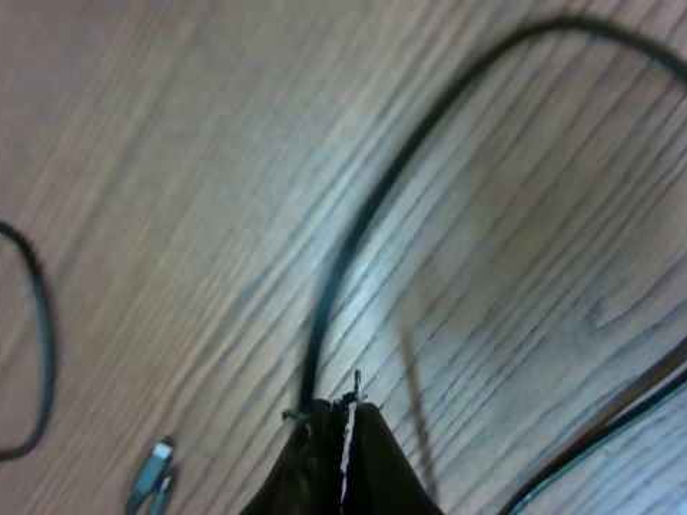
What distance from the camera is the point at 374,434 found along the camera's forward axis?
76mm

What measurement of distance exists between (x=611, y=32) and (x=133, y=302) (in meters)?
0.23

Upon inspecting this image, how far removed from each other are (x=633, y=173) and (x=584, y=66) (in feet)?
0.14

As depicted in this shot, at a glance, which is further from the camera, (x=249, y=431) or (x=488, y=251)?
(x=249, y=431)

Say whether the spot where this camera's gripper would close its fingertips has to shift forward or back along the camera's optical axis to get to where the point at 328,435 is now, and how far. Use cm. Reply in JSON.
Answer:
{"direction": "back", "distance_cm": 1.9}

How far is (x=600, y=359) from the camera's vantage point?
0.18 metres

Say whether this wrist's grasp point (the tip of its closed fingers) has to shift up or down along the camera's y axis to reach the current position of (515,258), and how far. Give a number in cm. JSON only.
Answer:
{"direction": "up", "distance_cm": 3.4}

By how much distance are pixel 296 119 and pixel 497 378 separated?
0.14 m

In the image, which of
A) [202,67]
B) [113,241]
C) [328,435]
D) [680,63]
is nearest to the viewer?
[328,435]

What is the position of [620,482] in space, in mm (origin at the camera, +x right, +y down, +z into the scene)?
(110, 90, 181)

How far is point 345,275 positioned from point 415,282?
0.03 meters

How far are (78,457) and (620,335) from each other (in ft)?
0.86

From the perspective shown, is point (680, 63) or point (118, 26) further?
point (118, 26)

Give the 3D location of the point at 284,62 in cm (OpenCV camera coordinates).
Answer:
(-2.5, -8.2, 19.3)

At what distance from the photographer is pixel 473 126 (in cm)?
17.9

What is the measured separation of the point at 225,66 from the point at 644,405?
8.62 inches

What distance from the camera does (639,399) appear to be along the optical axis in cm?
17.6

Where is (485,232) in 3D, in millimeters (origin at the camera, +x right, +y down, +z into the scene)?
(56, -10, 182)

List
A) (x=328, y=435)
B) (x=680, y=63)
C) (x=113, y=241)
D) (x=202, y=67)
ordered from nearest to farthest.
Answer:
(x=328, y=435)
(x=680, y=63)
(x=202, y=67)
(x=113, y=241)

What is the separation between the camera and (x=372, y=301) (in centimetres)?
19.6

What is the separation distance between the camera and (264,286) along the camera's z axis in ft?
0.68

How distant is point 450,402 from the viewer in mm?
193

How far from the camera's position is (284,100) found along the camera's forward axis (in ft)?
0.64

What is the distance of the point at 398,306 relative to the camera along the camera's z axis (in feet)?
0.64

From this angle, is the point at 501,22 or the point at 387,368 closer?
the point at 501,22

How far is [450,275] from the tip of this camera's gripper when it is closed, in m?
0.10

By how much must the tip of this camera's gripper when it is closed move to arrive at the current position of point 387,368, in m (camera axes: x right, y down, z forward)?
(0.017, 0.013, 0.103)
